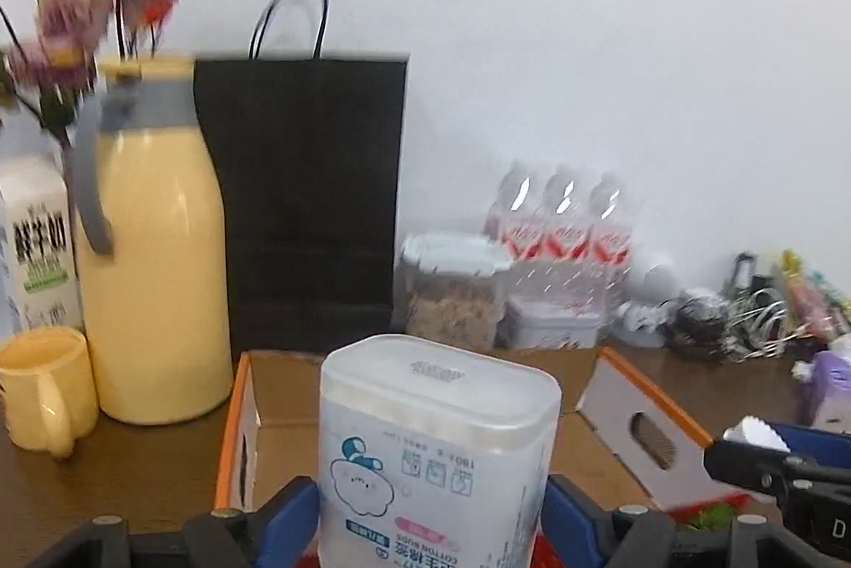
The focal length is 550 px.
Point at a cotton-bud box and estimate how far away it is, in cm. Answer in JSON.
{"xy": [435, 485], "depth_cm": 12.0}
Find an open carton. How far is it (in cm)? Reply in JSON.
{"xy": [640, 426], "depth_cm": 44.5}
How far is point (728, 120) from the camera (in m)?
0.684
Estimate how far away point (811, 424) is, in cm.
51.6
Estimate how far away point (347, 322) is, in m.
0.588
